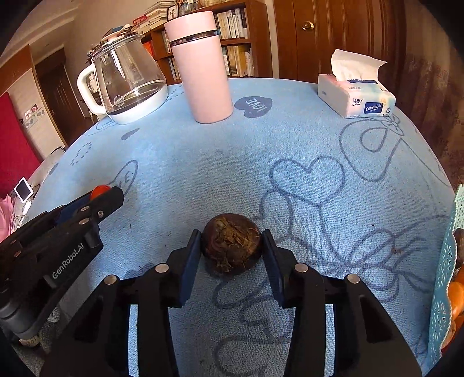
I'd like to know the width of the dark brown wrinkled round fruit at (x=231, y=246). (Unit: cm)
3.7
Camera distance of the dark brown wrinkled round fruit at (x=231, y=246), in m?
0.102
